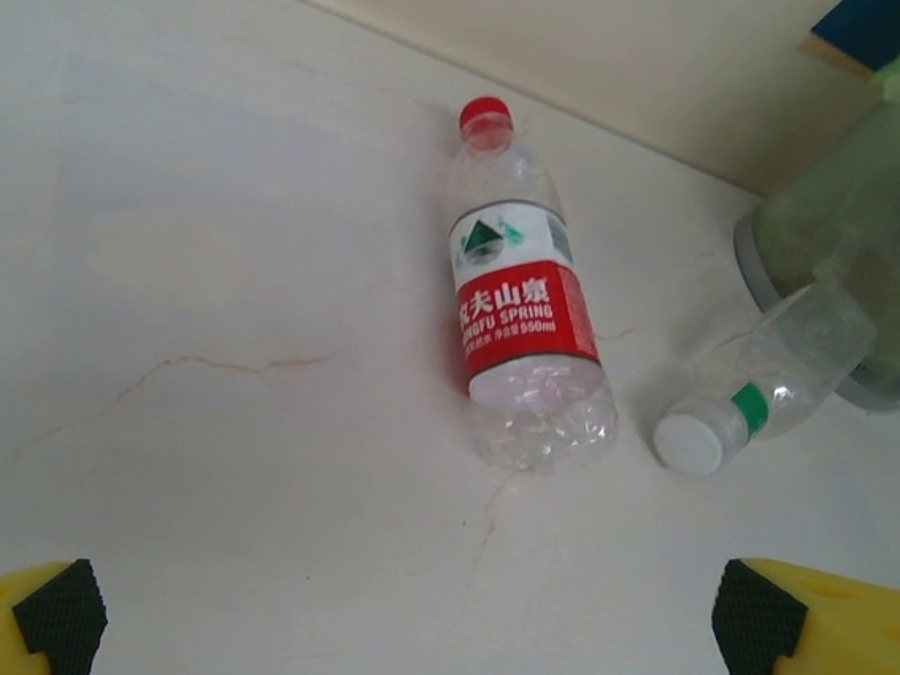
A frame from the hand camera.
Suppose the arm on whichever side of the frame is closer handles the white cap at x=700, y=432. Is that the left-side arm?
no
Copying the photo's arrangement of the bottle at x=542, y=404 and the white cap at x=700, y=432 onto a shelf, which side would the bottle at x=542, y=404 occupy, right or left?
left
